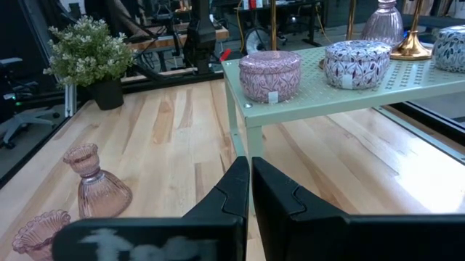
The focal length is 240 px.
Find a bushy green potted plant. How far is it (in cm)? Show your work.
Location: (91, 59)
Edge pixels: (80, 87), (98, 20)
Apparent span = sqrt((98 - 80)**2 + (87 - 20)**2) = 69 px
True span ~ 16.1 cm
Depth = focal length * true span / apparent span = 240 * 16.1 / 69 = 56.0 cm
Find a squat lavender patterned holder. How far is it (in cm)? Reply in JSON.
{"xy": [270, 68], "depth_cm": 21.4}
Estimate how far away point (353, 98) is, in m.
0.229
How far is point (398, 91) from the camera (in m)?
0.230
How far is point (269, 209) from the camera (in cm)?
7.7
